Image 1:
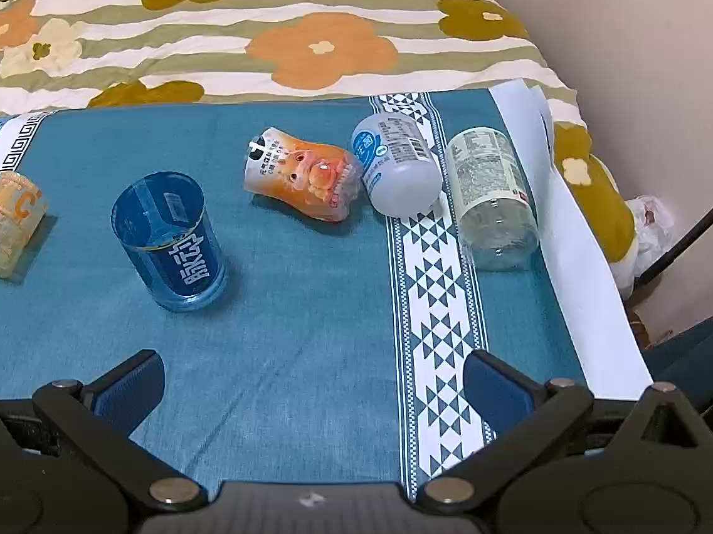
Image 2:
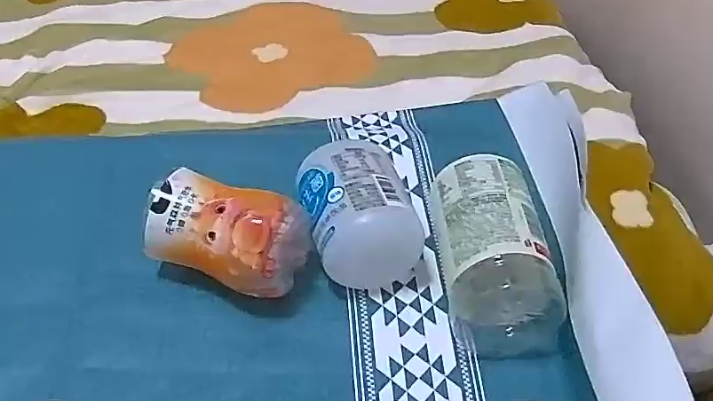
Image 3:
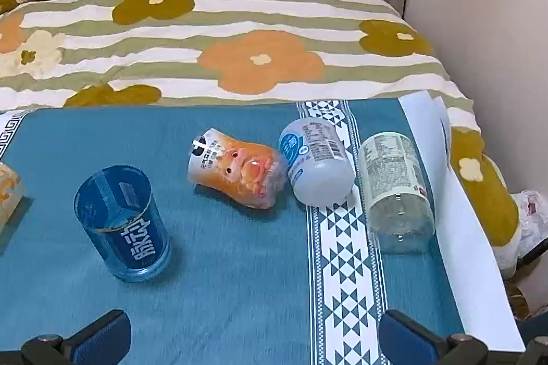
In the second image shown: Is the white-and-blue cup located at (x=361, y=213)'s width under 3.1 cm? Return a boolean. False
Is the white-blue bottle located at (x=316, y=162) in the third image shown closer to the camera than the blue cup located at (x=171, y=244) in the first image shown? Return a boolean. False
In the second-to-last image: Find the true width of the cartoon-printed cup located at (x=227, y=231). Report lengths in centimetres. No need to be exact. About 5 cm
